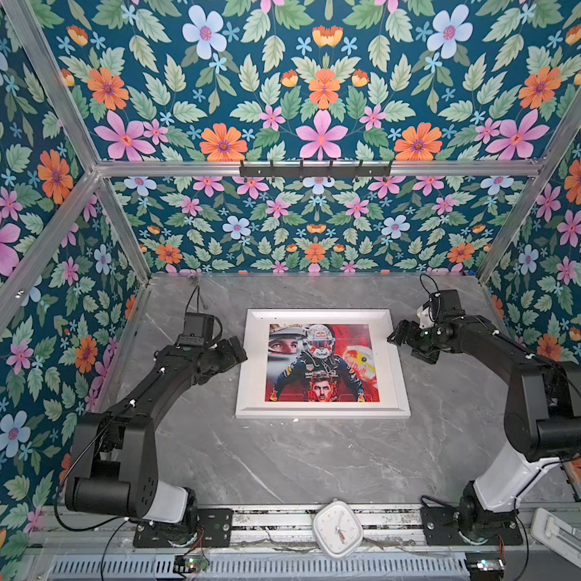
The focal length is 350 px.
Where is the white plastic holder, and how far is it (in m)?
(548, 528), 0.728 m
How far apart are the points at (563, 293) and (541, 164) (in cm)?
34.1
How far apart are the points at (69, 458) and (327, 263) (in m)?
0.94
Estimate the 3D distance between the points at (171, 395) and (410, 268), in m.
0.95
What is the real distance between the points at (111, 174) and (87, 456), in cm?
77.5
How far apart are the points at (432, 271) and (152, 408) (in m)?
1.06
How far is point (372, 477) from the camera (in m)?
0.82
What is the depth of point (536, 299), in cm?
100.6
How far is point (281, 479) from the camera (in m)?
0.82
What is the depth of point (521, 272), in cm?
107.5
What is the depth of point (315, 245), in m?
1.17
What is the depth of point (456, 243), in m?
1.17
